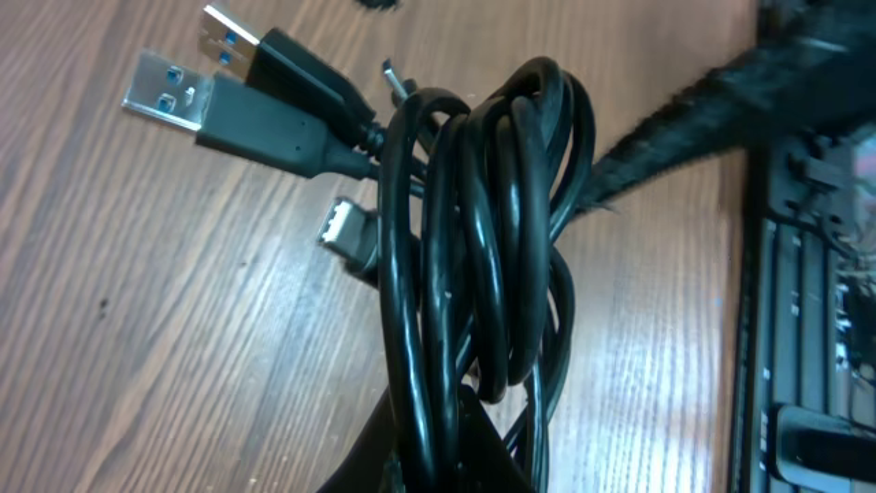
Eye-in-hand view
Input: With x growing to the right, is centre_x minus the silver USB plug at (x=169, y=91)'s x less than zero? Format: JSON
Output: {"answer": "no"}
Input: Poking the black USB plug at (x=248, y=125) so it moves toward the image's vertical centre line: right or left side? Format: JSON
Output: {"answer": "left"}
